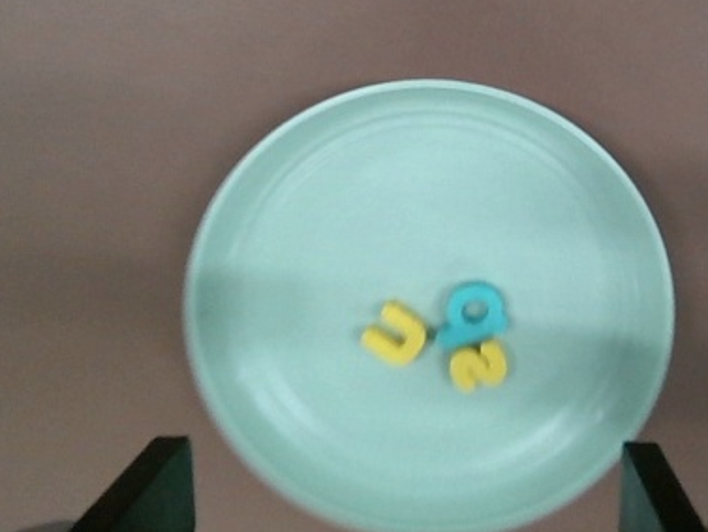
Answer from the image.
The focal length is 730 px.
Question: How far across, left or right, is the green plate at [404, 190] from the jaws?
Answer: left by 1.2 cm

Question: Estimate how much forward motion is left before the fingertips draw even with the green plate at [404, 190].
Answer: ~15.0 cm

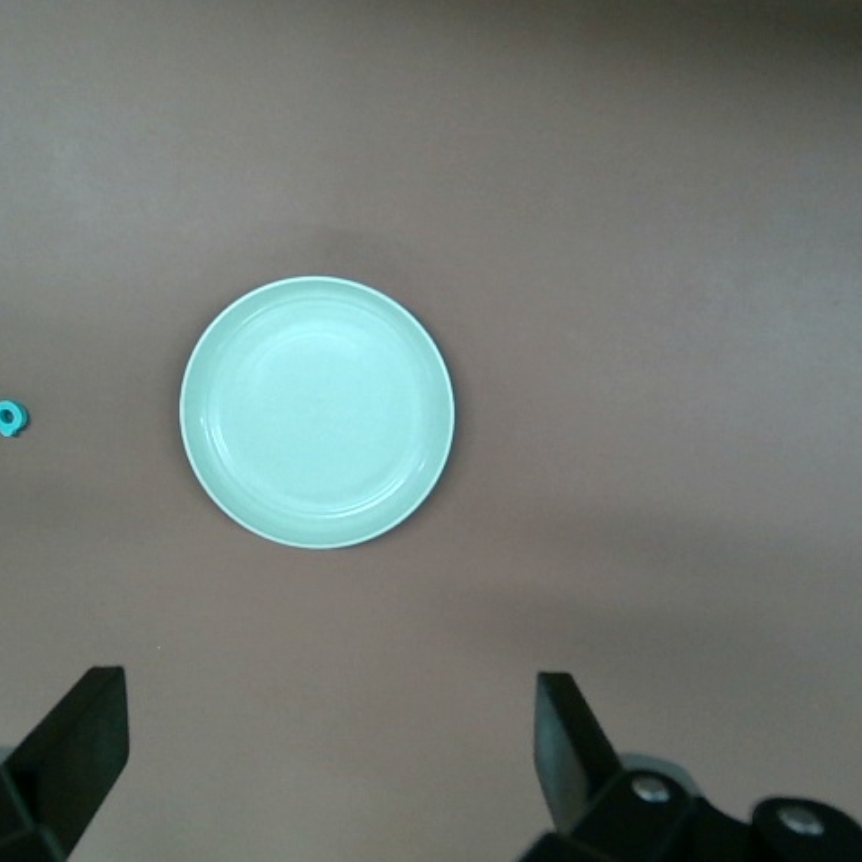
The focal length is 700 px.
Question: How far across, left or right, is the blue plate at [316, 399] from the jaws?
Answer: left by 3.5 cm

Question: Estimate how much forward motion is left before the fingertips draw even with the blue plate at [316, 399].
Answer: ~36.4 cm

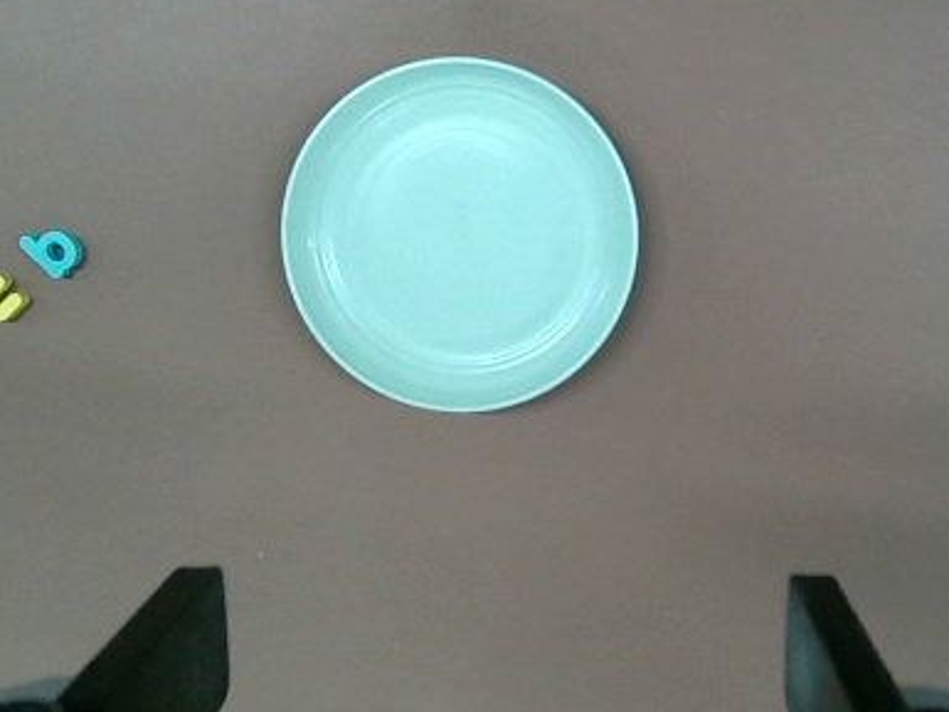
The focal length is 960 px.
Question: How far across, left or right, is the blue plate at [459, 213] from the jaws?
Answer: left by 5.3 cm

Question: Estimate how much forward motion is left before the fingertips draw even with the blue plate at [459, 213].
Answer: ~39.0 cm

